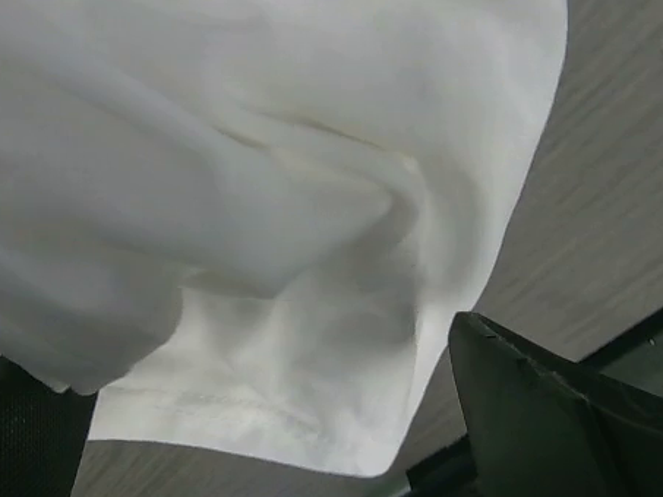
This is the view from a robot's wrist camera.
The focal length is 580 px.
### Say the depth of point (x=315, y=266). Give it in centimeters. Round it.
13 cm

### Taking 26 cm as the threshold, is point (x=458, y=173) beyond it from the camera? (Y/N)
N

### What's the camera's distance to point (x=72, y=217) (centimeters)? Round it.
10 cm

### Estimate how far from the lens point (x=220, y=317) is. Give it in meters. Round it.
0.14 m

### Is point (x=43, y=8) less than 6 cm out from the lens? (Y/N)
N

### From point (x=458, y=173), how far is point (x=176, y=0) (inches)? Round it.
3 in

